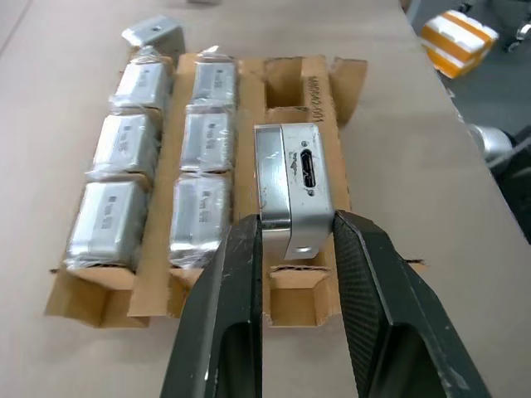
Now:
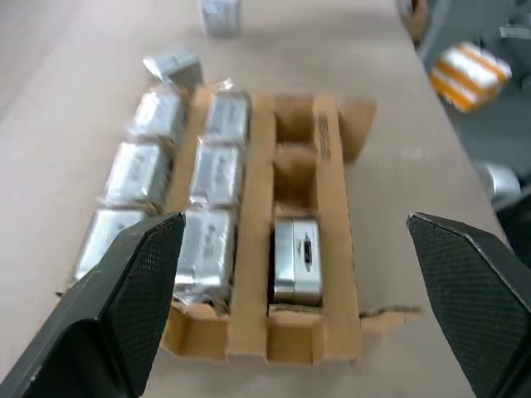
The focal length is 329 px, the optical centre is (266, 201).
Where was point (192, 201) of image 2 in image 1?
[185, 168]
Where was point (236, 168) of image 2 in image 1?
[227, 134]
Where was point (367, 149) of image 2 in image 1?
[359, 111]
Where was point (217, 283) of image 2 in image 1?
[216, 247]
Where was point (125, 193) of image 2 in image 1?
[115, 165]
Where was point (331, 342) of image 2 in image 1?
[335, 299]
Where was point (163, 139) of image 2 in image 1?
[149, 108]
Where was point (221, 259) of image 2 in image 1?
[219, 224]
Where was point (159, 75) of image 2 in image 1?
[140, 45]
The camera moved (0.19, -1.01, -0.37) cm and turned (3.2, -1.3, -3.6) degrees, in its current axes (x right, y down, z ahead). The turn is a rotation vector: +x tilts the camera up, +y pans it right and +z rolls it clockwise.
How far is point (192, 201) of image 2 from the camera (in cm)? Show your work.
Match in image 1: (185, 168)
Lens distortion: small
With the camera's turn undone = (185, 168) rotated by (-3.2, 1.3, 3.6) degrees = (195, 182)
Disparity in y = 182 - 201 = -19 px
Pixels from centre = 182 - 201 = -19 px
Depth = (focal length · move down - pixels from centre · move ahead) / disparity = (329 · (-1.01) - (-19) · (-0.37)) / (-19) = (-332.29 - 7.03) / (-19) = -339.32 / (-19) = 17.9 cm
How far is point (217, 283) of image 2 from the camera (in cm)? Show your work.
Match in image 1: (216, 247)
Lens distortion: small
With the camera's turn undone = (216, 247) rotated by (-3.2, 1.3, 3.6) degrees = (220, 263)
Disparity in y = 263 - 283 = -20 px
Pixels from centre = 263 - 201 = 62 px
Depth = (focal length · move down - pixels from centre · move ahead) / disparity = (329 · (-1.01) - 62 · (-0.37)) / (-20) = (-332.29 - (-22.94)) / (-20) = -309.35 / (-20) = 15.5 cm
